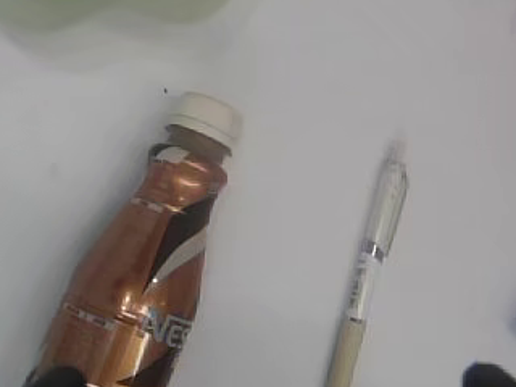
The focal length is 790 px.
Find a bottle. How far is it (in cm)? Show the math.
Position in the image: (123, 321)
Edge pixels: (87, 254), (197, 299)
Apparent size = sqrt((197 - 87)**2 + (299 - 254)**2) = 119 px
Physical size ~ 5.2 cm
Depth = focal length * physical size / apparent size = 790 * 5.2 / 119 = 34.5 cm
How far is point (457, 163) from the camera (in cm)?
42.3
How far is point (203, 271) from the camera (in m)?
0.39
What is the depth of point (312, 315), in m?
0.40
